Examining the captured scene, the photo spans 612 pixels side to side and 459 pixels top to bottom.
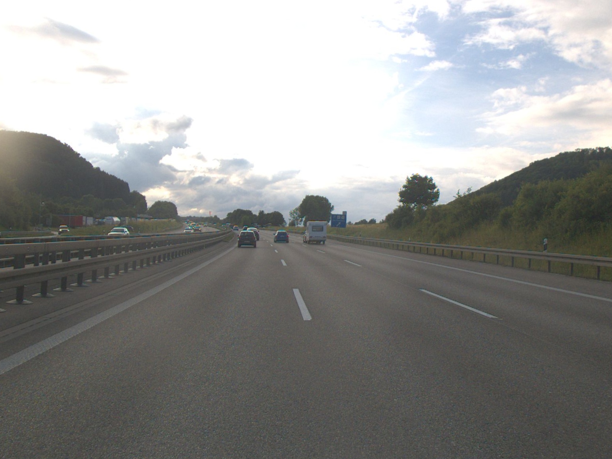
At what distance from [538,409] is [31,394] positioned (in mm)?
4559

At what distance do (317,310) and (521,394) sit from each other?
6602 mm

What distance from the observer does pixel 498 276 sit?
21.8 m

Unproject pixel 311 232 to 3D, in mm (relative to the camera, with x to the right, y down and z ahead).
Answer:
(665, 321, 70903)

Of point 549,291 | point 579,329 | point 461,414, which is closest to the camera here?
point 461,414

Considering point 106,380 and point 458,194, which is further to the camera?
point 458,194

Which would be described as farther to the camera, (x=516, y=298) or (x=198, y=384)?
(x=516, y=298)

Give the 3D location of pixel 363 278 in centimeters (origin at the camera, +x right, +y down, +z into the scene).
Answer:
(186, 153, 2066)

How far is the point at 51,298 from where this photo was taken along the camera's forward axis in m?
13.5

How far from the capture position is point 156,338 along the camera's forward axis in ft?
29.3

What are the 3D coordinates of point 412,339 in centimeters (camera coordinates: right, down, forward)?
(152, 150, 909)

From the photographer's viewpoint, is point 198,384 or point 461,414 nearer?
point 461,414

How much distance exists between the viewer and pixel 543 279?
20520 millimetres

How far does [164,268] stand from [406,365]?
18430mm

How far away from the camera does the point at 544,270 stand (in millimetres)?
25073

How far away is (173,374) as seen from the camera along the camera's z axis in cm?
669

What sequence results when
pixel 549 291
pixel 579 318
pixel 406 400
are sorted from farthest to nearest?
pixel 549 291 → pixel 579 318 → pixel 406 400

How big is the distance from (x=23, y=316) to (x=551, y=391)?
845cm

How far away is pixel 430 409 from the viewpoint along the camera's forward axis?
5529mm

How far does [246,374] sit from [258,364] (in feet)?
1.80

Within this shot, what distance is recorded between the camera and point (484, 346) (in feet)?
28.0

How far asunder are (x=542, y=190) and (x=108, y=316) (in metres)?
39.3

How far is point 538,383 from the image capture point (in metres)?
6.40
